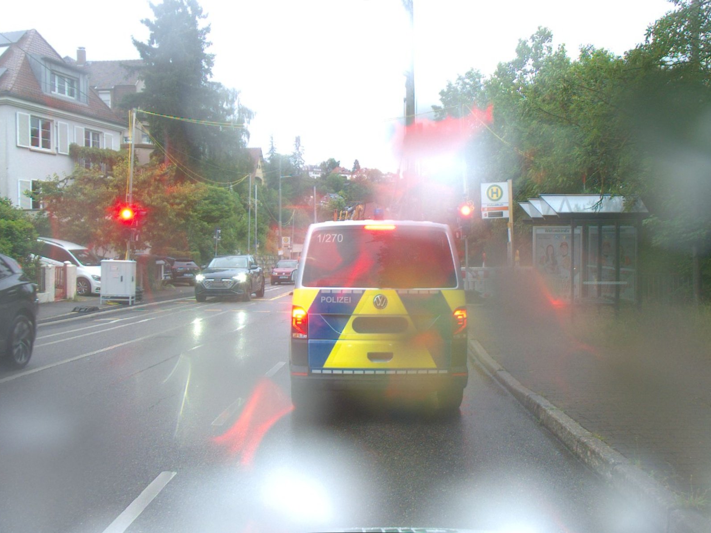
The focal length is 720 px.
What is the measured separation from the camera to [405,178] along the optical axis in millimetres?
57971

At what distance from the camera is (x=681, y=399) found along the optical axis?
739 centimetres

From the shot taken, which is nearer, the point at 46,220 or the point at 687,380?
the point at 687,380

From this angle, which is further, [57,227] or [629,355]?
[57,227]

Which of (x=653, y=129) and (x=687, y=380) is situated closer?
(x=687, y=380)

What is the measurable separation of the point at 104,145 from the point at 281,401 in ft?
117

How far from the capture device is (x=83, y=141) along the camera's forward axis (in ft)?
126

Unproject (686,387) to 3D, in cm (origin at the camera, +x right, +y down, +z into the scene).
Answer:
(388, 135, 837)

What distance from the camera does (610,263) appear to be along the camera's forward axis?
18.9 meters

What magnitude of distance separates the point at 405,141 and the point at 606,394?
5157 cm

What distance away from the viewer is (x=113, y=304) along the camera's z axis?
74.4 feet

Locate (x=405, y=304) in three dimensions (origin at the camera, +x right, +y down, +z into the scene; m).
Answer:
(0.48, 0.35, 6.99)

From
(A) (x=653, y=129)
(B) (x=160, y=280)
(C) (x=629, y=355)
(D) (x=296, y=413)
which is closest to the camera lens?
(D) (x=296, y=413)

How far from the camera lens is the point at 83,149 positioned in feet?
123

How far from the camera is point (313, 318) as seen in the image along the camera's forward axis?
6946 mm

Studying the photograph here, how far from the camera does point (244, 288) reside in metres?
26.1

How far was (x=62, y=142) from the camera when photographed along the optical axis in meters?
37.0

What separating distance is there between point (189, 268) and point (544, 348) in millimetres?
27183

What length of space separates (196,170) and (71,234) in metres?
19.9

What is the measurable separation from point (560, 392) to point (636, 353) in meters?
3.85

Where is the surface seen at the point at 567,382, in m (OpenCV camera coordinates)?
(2.58, 1.35, 8.73)

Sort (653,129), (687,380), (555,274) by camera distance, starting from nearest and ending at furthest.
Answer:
1. (687,380)
2. (653,129)
3. (555,274)

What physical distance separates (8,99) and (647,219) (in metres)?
28.7
